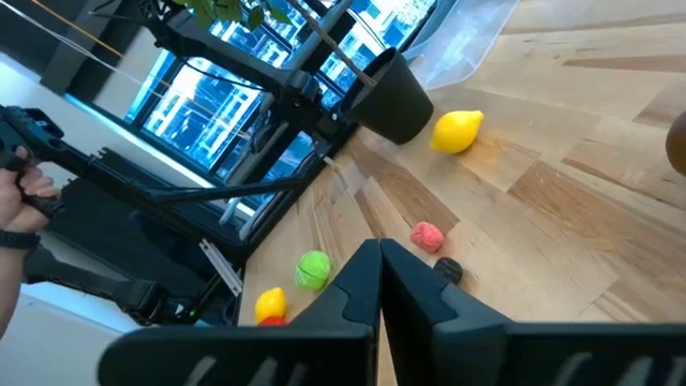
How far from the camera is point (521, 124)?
0.342 m

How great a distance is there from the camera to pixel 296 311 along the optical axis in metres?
0.480

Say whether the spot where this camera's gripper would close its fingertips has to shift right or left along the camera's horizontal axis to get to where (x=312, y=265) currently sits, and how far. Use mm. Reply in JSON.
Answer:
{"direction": "left", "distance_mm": 59}

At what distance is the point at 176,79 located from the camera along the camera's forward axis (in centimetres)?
317.4

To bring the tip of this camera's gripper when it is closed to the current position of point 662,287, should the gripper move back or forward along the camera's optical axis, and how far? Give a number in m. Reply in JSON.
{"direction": "forward", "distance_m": 0.076}

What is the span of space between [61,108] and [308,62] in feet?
9.873

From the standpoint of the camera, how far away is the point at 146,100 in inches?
125.40

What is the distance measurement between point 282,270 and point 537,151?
0.449 m

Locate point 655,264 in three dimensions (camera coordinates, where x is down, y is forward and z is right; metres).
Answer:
(0.040, 0.192, 0.171)

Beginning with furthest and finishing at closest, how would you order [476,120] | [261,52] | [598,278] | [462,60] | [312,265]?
[261,52]
[462,60]
[312,265]
[476,120]
[598,278]

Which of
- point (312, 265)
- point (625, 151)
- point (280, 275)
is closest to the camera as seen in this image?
point (625, 151)

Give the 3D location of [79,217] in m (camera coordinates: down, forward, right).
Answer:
(0.162, 2.360, -1.854)

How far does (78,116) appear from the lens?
3.057 meters

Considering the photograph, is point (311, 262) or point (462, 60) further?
point (462, 60)

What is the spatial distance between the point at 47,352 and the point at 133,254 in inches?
28.74

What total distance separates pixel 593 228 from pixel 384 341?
192 millimetres

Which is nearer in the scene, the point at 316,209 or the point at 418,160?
the point at 418,160

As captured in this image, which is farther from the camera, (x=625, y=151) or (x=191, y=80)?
(x=191, y=80)

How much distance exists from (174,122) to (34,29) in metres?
1.236

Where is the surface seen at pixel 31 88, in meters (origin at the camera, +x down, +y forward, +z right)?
(-0.894, 2.925, -2.708)

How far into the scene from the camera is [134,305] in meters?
0.818

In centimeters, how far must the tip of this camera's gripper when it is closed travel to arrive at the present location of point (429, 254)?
24.2

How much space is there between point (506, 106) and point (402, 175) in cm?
15.3

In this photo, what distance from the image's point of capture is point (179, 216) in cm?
74.8

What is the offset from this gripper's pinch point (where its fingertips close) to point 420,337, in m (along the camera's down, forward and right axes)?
(0.008, -0.044, 0.003)

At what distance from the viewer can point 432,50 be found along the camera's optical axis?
0.647 meters

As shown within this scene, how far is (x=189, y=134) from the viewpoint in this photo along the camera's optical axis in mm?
3348
